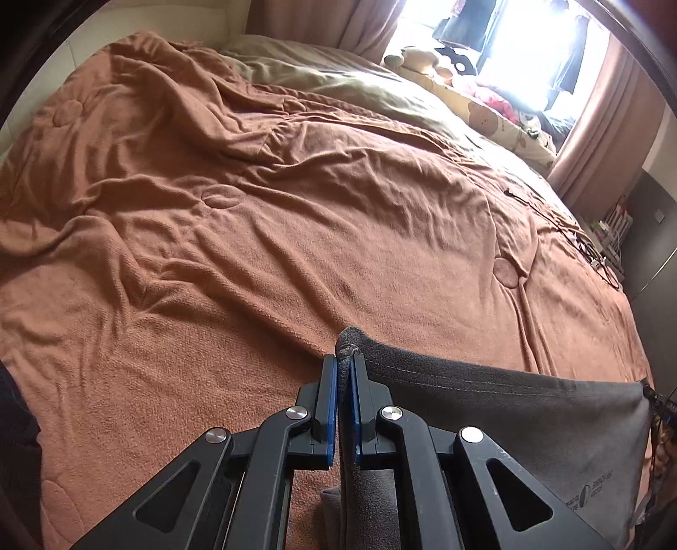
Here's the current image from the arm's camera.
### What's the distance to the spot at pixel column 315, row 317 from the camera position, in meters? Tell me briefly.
Measured from the camera, the spot at pixel column 315, row 317 is 0.204 m away.

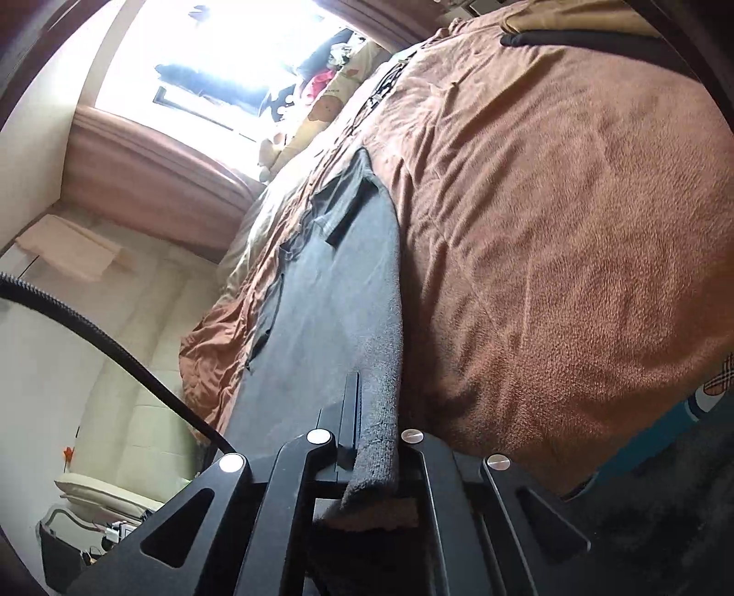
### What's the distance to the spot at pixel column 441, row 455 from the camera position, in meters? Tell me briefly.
Measured from the camera, the spot at pixel column 441, row 455 is 0.079 m away.

